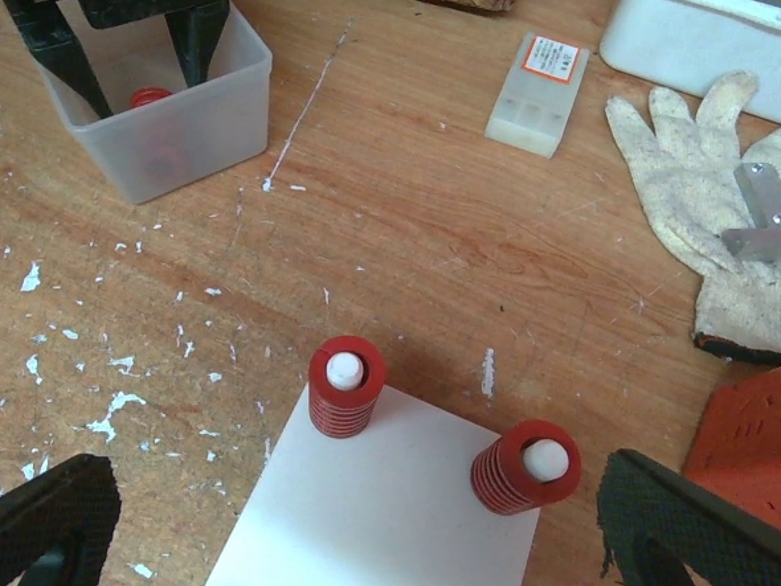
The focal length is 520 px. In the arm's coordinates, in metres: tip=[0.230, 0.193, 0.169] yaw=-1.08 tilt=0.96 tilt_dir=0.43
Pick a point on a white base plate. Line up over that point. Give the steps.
White base plate: at (367, 525)
Where the gripper would land: (338, 531)
Gap right in the picture ≈ 0.013 m
Gap up in the picture ≈ 0.002 m
Picture right, in the arm's axes = (cos(yaw), sin(yaw)) = (cos(-1.08), sin(-1.08)) = (0.471, -0.882)
Picture up, in the arm's axes = (-sin(yaw), cos(yaw)) = (0.882, 0.471)
Move = gap right · picture right + gap up · picture up = 0.013 · (0.471, -0.882) + 0.002 · (0.882, 0.471) = (0.008, -0.011) m
New position = tip + move = (0.230, 0.193) + (0.008, -0.011) = (0.238, 0.182) m
Length of the move = √(0.008² + (-0.011)²) = 0.014 m
Lined up before the move (within 0.02 m)? 0.014 < 0.02, so yes
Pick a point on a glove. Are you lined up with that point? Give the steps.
Glove: at (682, 163)
Where the gripper would land: (338, 531)
Gap right in the picture ≈ 0.226 m
Gap up in the picture ≈ 0.224 m
Picture right, in the arm's axes = (cos(yaw), sin(yaw)) = (cos(-1.08), sin(-1.08)) = (0.471, -0.882)
Picture up, in the arm's axes = (-sin(yaw), cos(yaw)) = (0.882, 0.471)
Move = gap right · picture right + gap up · picture up = 0.226 · (0.471, -0.882) + 0.224 · (0.882, 0.471) = (0.304, -0.094) m
New position = tip + move = (0.230, 0.193) + (0.304, -0.094) = (0.534, 0.099) m
Length of the move = √(0.304² + (-0.094)²) = 0.318 m
Lined up (within 0.02 m)? 0.318 ≥ 0.02, so no
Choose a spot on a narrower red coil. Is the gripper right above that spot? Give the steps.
Narrower red coil: at (340, 414)
Where the gripper would land: (338, 531)
Gap right in the picture ≈ 0.000 m
Gap up in the picture ≈ 0.038 m
Picture right, in the arm's axes = (cos(yaw), sin(yaw)) = (cos(-1.08), sin(-1.08)) = (0.471, -0.882)
Picture up, in the arm's axes = (-sin(yaw), cos(yaw)) = (0.882, 0.471)
Move = gap right · picture right + gap up · picture up = 0.000 · (0.471, -0.882) + 0.038 · (0.882, 0.471) = (0.034, 0.018) m
New position = tip + move = (0.230, 0.193) + (0.034, 0.018) = (0.264, 0.211) m
Length of the move = √(0.034² + 0.018²) = 0.038 m
Lined up (within 0.02 m)? 0.038 ≥ 0.02, so no
